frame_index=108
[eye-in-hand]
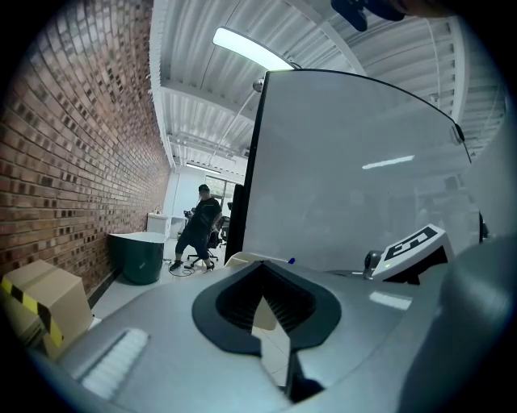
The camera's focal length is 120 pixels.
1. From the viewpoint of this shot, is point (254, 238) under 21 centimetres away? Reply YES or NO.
NO.
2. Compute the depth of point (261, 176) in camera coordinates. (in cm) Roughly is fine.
31
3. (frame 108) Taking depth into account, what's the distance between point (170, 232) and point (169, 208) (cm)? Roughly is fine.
80
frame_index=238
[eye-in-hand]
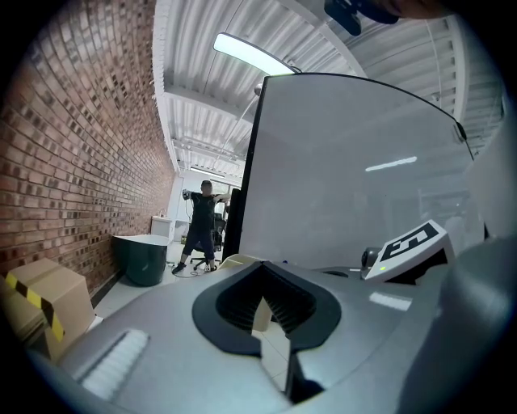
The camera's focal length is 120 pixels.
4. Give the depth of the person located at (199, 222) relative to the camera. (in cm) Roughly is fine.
198
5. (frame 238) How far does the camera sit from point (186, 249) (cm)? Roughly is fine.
195
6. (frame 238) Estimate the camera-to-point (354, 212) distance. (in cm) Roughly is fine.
24
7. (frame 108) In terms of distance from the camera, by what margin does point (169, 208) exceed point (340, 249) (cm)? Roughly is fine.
327
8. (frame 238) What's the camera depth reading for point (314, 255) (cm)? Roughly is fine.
25
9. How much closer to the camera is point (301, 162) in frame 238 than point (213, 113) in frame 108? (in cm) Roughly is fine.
169
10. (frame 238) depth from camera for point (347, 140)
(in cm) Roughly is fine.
27
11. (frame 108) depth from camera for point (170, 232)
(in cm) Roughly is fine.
345
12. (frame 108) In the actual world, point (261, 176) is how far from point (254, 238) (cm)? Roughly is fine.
16
